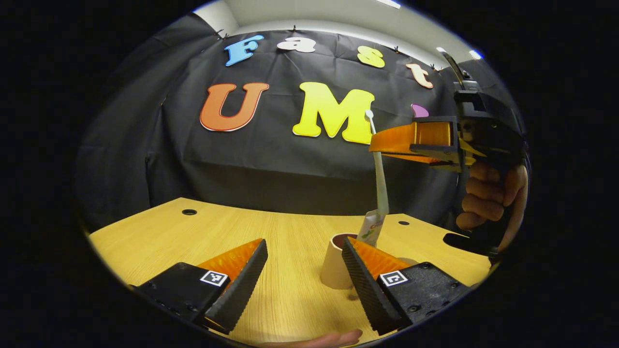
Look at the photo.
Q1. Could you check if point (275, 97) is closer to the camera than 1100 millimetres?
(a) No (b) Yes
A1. (b)

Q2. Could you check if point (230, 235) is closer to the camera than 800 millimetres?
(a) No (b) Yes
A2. (b)

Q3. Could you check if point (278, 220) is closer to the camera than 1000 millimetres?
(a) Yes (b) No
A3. (a)

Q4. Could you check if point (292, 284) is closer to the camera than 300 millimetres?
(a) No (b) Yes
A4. (b)

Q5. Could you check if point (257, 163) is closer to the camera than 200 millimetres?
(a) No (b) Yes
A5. (a)

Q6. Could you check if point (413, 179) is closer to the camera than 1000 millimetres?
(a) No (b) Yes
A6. (b)

